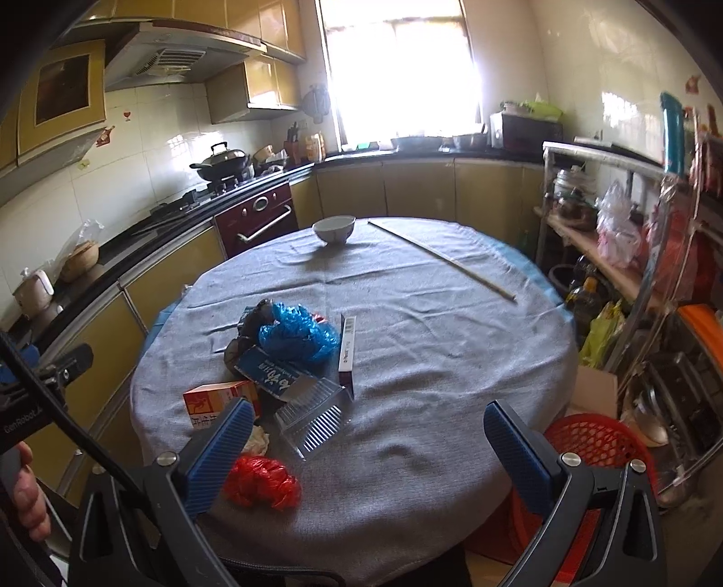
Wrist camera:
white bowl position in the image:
(335,228)
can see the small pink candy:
false
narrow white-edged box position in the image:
(346,347)
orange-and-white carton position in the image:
(216,399)
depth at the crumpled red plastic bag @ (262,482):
21 cm
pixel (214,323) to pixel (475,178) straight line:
154 cm
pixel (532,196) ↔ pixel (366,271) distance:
140 cm
